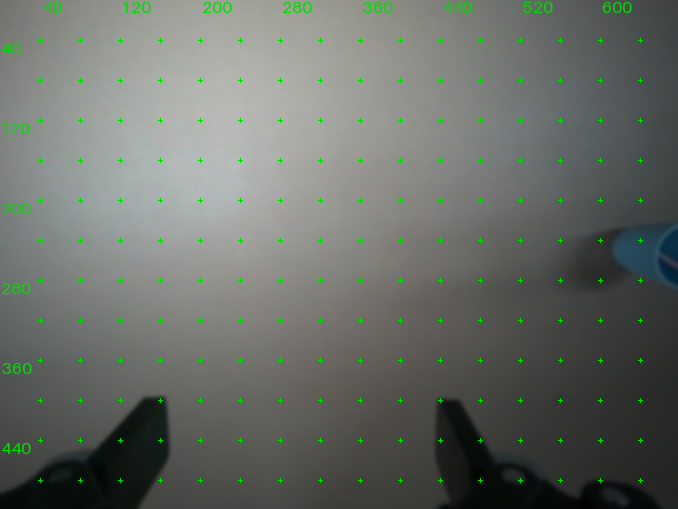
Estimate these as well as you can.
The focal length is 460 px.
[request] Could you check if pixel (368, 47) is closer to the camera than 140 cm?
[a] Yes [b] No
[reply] a
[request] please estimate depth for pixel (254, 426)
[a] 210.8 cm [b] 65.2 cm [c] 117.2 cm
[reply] b
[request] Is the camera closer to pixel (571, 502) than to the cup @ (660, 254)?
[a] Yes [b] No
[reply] a
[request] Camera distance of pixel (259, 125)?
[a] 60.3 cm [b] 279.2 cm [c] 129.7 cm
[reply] a
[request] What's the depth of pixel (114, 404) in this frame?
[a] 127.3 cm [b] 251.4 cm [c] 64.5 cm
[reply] c
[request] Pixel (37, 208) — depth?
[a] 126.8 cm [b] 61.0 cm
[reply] b
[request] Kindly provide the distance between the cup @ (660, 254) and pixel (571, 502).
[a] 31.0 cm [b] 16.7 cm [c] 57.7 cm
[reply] c
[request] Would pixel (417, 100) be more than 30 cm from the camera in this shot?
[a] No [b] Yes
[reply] b
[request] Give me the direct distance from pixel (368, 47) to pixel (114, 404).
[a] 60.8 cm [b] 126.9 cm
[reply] a
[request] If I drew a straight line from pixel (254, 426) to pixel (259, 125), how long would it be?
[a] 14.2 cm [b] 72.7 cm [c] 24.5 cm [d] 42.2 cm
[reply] d
